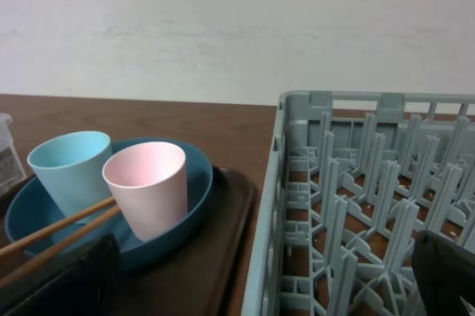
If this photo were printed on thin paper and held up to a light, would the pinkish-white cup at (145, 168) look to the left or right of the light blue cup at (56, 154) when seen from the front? Right.
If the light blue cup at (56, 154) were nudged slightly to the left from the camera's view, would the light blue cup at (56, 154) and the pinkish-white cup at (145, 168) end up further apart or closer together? Further apart.
